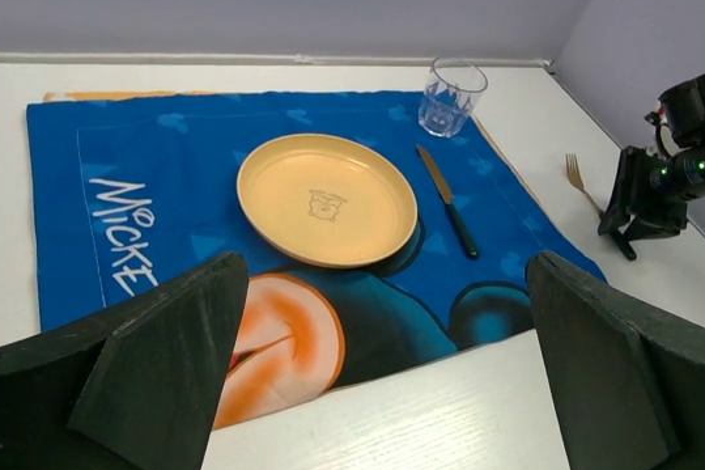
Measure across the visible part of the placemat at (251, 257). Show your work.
Actual size ≈ 57.0 cm
Opposite edges: (38, 270), (564, 239)
Size in the image = √((564 - 38)² + (270 - 239)²) = 527 px
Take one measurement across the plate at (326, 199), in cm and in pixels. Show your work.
Actual size ≈ 19.9 cm
Opposite edges: (237, 178), (415, 223)
Size in the image = √((415 - 237)² + (223 - 178)²) = 184 px
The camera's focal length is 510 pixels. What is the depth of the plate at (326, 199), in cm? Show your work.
Depth = focal length · actual size / size in the image = 510 · 19.9 / 184 = 55.2 cm
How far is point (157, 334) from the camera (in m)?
0.097
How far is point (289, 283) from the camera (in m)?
0.496
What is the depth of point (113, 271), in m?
0.445
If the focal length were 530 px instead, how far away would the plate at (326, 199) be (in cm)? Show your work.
Depth = focal length · actual size / size in the image = 530 · 19.9 / 184 = 57.3 cm
